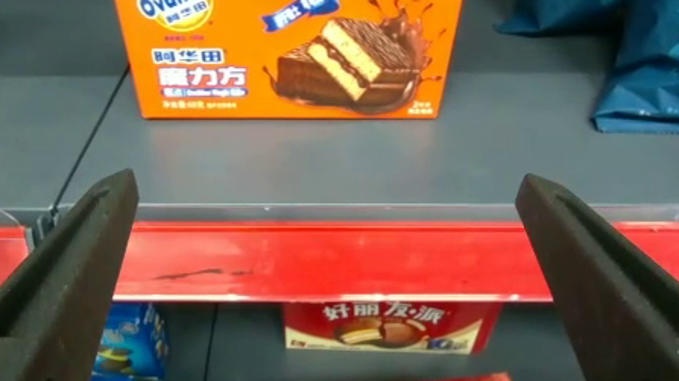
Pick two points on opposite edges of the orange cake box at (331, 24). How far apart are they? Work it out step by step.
True size ≈ 18.4 cm
Opposite edges: (120, 24), (456, 24)
Size in the image = 456 - 120 = 336 px
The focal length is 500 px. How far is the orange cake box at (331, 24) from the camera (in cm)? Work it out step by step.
Distance = focal length × true size / size in the image = 500 × 18.4 / 336 = 27.4 cm
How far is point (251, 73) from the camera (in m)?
0.288
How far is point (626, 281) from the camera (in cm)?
8.8
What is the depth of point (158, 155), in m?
0.274
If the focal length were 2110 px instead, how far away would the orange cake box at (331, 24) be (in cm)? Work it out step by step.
Distance = focal length × true size / size in the image = 2110 × 18.4 / 336 = 115.5 cm
